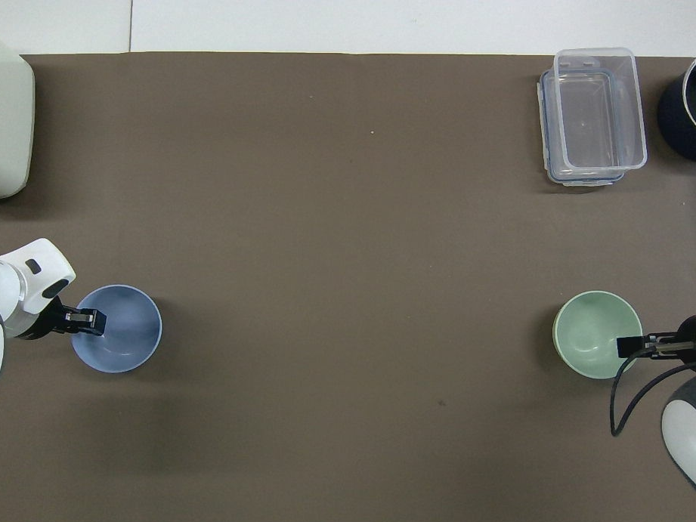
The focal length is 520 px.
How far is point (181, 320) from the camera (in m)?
0.851
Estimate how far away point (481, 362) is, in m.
0.844
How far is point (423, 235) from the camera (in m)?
0.868
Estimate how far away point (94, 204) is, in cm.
87.4
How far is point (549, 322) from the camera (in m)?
0.837
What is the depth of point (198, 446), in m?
0.829
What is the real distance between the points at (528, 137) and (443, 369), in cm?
42.0
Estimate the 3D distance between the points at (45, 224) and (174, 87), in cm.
32.0
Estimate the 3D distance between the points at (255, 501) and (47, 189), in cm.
62.4
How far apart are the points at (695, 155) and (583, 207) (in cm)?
19.8
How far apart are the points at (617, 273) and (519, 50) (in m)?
0.417
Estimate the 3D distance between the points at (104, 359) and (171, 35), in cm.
56.5
